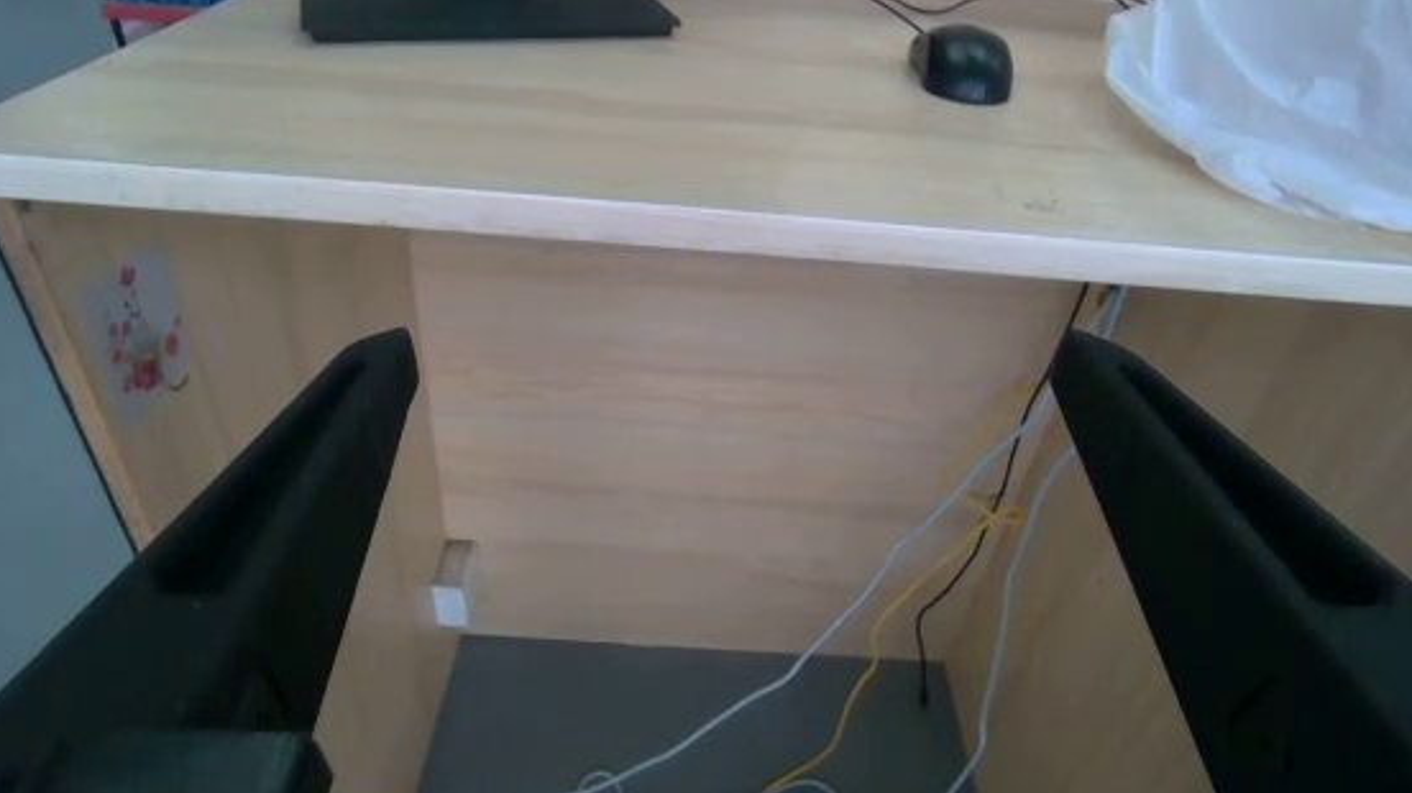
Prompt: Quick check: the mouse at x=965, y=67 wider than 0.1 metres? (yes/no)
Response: No

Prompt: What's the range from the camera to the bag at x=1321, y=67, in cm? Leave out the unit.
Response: 34.7

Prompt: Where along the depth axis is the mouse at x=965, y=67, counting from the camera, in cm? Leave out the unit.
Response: 45.7

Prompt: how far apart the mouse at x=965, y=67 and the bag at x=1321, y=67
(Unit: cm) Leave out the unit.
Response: 16.3

